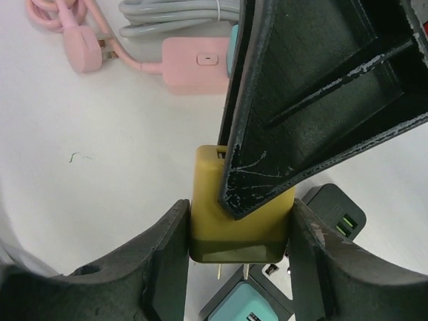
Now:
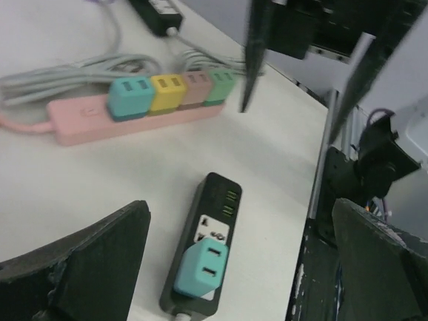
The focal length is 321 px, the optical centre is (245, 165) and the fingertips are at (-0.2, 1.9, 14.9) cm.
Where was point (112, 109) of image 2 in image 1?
[227, 60]
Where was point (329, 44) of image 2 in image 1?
out of view
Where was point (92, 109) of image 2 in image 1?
[210, 57]
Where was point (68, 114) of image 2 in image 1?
[182, 56]
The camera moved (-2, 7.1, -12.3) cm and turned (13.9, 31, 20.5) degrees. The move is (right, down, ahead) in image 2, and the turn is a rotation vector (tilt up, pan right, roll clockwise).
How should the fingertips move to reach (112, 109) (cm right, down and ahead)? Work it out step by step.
Same point in image 1: (227, 60)
Lens distortion: small
Without the rotation = (227, 60) rotated by (-13.9, -31, -20.5) degrees = (5, 178)
Parallax in x = 5 - 112 = -107 px
Pixels from centre = 5 - 245 = -240 px
Depth = (focal length * move right - pixels from centre * move ahead) / parallax = (321 * (-2) - (-240) * (-12.3)) / (-107) = (-642 - 2952) / (-107) = -3594 / (-107) = 33.6 cm
Right of the camera ≈ -14.0 cm
Down from the camera ≈ -6.0 cm
Offset = (right, down, depth) - fingertips = (-14.0, -6.0, 33.6) - (-0.2, 1.9, 14.9) = (-13.8, -7.9, 18.7) cm
Between the fingers? no
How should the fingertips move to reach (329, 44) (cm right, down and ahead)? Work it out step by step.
Same point in image 1: out of view, so can't triangulate
Estimated depth ≈ 29.1 cm
Right of the camera ≈ 7.7 cm
Down from the camera ≈ -11.1 cm
Offset = (right, down, depth) - fingertips = (7.7, -11.1, 29.1) - (-0.2, 1.9, 14.9) = (7.9, -13.0, 14.2) cm
Between the fingers? no
